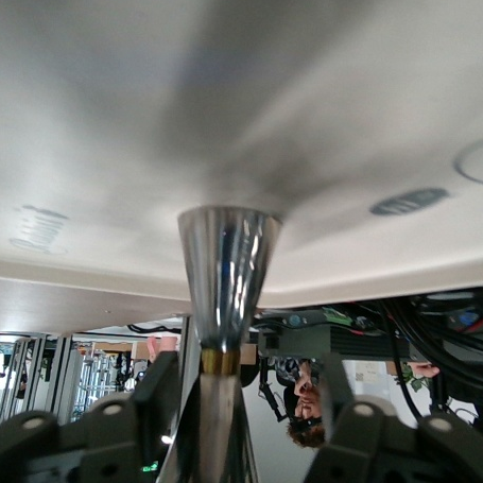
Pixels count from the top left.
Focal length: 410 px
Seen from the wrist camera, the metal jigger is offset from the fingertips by 0.2 inches left.
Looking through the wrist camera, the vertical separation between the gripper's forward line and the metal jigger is 2.4 inches up.
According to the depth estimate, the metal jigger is 5.9 inches from the camera.
